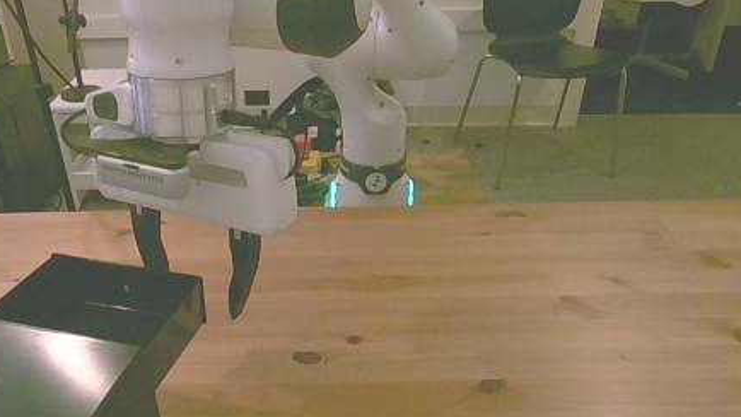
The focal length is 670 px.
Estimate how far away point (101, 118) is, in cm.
56.3
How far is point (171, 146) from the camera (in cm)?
53.9
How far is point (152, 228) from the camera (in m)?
0.617
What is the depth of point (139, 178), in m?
0.589
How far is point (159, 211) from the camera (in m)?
0.620
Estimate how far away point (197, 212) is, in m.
0.570
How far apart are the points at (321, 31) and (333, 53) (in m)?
0.031
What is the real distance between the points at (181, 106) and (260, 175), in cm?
7.9
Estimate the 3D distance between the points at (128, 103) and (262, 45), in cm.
12.4
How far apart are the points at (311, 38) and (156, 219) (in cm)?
21.5
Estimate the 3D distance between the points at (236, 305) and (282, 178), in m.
0.135
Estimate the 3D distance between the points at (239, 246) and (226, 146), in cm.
9.0
